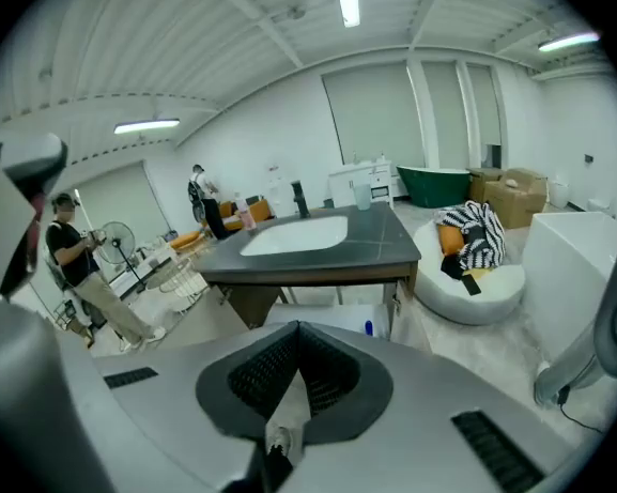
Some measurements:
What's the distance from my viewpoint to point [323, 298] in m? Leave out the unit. 1.23
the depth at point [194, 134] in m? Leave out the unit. 2.88
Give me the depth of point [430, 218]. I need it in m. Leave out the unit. 1.87
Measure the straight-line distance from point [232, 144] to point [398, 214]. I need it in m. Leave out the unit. 3.49
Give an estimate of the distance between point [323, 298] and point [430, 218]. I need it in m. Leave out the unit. 1.83
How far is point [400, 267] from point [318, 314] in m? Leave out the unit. 0.63
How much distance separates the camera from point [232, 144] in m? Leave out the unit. 2.91
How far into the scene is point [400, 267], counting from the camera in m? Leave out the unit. 0.37
